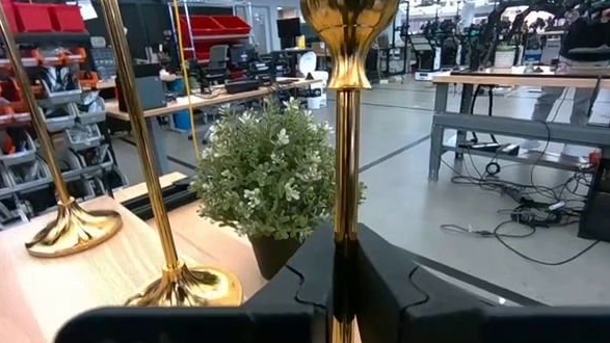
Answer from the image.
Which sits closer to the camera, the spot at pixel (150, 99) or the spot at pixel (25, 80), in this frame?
The spot at pixel (25, 80)
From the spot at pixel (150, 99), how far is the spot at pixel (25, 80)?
2071 millimetres
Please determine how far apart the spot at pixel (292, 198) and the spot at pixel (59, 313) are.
198 millimetres
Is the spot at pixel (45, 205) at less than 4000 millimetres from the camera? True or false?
True
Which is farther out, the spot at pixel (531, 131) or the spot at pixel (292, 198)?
The spot at pixel (531, 131)
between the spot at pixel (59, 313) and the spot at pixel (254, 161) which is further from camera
The spot at pixel (254, 161)
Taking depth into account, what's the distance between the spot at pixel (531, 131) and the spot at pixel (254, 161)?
2565 millimetres
